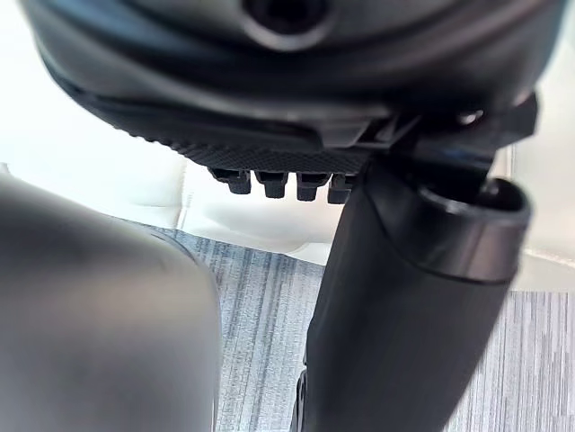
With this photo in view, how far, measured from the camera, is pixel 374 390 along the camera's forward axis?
5.9 centimetres

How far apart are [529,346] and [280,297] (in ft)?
2.439

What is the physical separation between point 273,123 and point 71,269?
3.58 inches

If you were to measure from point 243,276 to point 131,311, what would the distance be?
492mm

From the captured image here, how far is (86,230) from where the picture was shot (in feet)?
0.338

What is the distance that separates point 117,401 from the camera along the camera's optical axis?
3.58 inches

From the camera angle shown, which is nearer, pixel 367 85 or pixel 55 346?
pixel 367 85

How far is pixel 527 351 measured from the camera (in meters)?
0.762

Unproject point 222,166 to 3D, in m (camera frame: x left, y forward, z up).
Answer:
(0.024, 0.082, 0.020)

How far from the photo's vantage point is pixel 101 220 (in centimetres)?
11.3

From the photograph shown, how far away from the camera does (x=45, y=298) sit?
8.1 centimetres

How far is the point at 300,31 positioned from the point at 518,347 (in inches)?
39.82

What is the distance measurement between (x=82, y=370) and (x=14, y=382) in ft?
0.060

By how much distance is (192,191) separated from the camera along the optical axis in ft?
0.850

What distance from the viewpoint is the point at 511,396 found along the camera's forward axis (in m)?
0.730

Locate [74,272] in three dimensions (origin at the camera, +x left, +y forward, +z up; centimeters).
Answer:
(7.7, 9.2, -1.4)

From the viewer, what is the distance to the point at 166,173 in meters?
0.242

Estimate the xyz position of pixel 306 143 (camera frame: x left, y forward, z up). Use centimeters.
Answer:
(-0.1, 5.2, 1.7)

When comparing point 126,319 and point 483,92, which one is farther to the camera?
point 126,319

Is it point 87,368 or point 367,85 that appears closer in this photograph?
point 367,85

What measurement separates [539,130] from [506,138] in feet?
1.230
